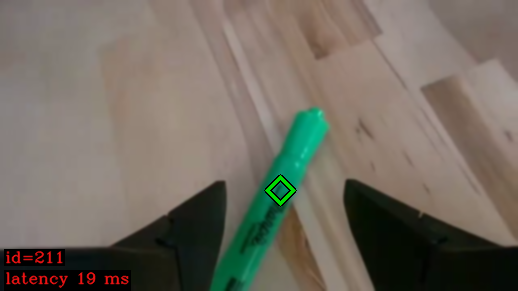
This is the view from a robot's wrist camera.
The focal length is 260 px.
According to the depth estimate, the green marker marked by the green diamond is 120 mm from the camera.
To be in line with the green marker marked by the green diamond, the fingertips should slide 1 mm left.
